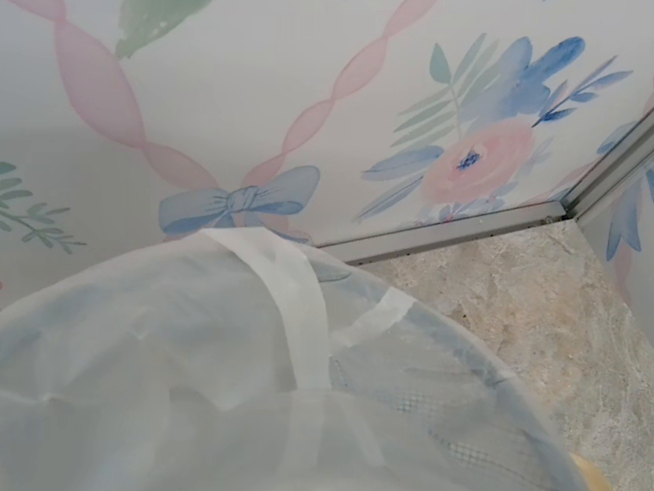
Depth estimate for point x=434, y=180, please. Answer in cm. 55.9 centimeters
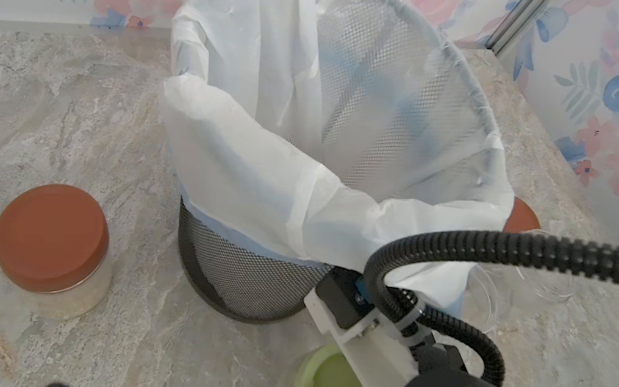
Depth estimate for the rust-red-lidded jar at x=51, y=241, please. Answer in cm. 30.8 centimeters
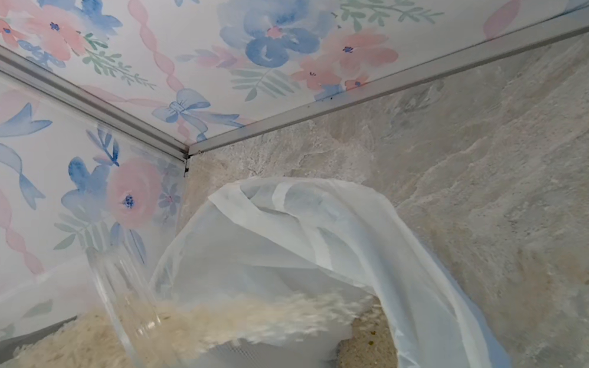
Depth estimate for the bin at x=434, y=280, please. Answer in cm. 23.5 centimeters
